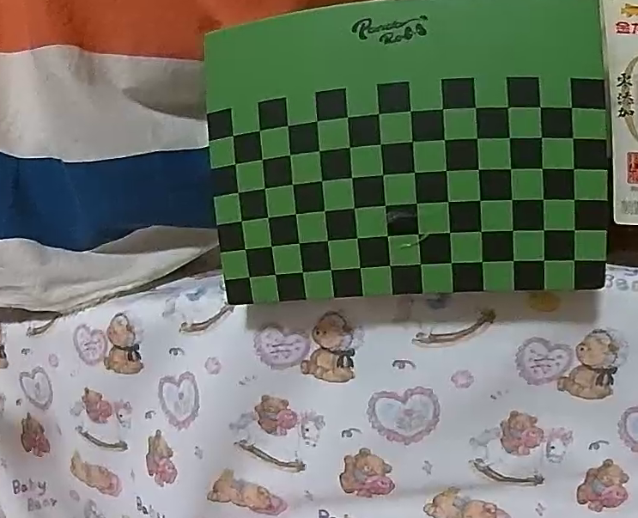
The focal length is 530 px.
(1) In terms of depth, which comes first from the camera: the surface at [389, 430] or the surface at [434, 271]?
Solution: surface at [434, 271]
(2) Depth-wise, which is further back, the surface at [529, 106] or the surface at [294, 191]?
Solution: surface at [294, 191]
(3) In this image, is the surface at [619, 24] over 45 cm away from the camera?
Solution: nope
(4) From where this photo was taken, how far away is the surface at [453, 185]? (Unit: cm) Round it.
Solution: 21
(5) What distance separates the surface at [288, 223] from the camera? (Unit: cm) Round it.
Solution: 24
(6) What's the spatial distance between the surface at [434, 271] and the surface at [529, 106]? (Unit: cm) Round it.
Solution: 8
